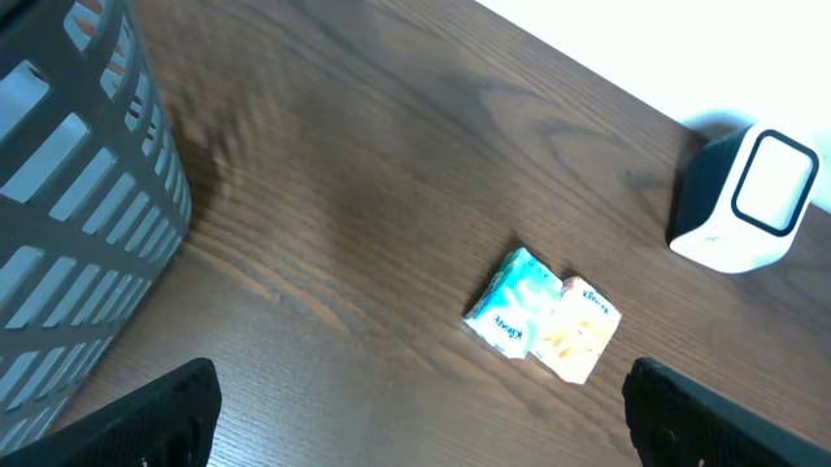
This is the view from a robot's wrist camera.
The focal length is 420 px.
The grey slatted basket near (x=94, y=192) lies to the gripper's left.
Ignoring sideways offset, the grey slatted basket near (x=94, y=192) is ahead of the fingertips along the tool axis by 4.1 inches.
